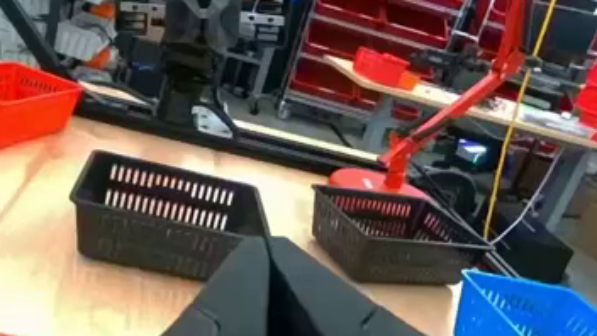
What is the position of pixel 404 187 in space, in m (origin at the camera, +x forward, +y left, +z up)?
(0.741, -0.132, -0.025)

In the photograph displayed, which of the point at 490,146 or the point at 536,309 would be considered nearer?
the point at 536,309

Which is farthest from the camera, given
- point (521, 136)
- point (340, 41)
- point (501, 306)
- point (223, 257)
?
point (340, 41)

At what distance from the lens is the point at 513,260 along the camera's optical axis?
9.823ft

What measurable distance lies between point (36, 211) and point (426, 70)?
10.106ft

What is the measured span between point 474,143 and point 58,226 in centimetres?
356.4

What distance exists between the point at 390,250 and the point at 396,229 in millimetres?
125

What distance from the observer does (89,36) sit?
8.280 ft

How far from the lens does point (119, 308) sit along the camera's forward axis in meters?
0.366

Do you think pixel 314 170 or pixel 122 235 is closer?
pixel 122 235

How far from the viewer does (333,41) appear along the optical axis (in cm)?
435.8

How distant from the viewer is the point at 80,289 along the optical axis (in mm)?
369

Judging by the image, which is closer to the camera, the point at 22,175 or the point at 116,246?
the point at 116,246

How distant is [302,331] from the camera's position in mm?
77

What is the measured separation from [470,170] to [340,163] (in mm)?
3176

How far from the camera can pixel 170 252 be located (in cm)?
40.6

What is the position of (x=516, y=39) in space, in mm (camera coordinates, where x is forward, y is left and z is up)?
(748, -271, 162)

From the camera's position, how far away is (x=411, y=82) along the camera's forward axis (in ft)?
8.618

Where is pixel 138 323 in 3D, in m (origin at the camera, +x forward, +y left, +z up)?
(0.358, 0.107, -0.104)

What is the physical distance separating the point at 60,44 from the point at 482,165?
8.877ft

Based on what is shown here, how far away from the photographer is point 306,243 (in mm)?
563

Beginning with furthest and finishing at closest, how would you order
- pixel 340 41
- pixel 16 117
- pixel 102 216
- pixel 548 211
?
pixel 340 41 → pixel 548 211 → pixel 16 117 → pixel 102 216

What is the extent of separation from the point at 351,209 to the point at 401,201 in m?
0.059
